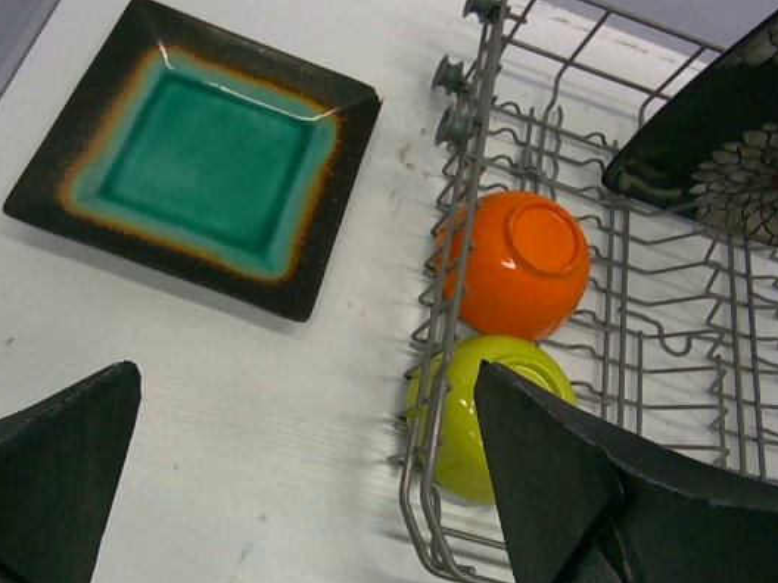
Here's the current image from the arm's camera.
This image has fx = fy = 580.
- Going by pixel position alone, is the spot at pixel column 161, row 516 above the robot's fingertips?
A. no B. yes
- A. no
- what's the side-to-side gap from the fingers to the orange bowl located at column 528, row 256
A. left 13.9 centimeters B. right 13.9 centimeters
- B. right 13.9 centimeters
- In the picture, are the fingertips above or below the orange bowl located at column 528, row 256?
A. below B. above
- A. below
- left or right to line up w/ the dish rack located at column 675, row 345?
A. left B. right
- B. right
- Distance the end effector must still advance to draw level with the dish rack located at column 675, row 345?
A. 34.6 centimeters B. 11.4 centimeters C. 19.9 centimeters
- C. 19.9 centimeters
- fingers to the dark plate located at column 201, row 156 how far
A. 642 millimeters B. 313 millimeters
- B. 313 millimeters
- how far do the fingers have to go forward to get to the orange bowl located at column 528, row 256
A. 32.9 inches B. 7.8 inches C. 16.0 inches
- B. 7.8 inches
